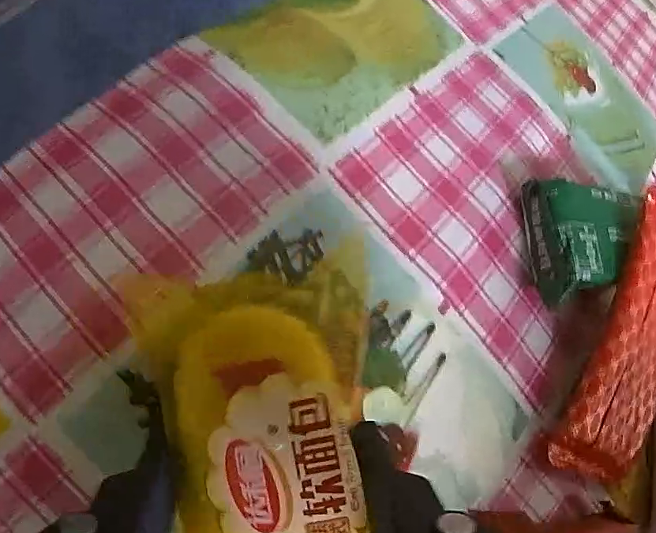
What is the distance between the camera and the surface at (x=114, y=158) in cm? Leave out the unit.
14.0
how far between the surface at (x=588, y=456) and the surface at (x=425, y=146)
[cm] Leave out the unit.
13.6
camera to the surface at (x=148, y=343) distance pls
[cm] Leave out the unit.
12.8
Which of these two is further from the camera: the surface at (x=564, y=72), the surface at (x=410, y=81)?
surface at (x=564, y=72)
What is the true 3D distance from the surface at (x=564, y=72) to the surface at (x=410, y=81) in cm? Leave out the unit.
11.8
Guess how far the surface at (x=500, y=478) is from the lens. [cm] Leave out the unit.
15.5
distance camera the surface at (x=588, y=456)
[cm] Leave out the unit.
15.8
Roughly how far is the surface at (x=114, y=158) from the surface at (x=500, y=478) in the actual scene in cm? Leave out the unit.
17.1
